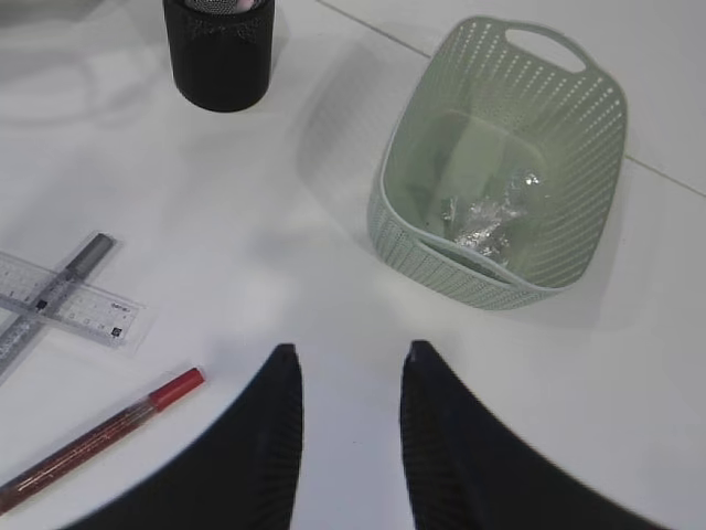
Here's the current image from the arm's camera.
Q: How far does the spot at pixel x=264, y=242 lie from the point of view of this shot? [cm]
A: It's roughly 40.9cm from the lens.
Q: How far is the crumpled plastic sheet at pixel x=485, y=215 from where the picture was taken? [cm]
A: About 40.6cm.
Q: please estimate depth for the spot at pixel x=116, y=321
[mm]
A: 364mm from the camera.
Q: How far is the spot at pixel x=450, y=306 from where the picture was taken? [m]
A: 0.415m.
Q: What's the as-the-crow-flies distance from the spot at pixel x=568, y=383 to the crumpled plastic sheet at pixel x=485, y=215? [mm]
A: They're about 139mm apart.
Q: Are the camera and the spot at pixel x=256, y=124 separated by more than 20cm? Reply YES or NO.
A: YES.
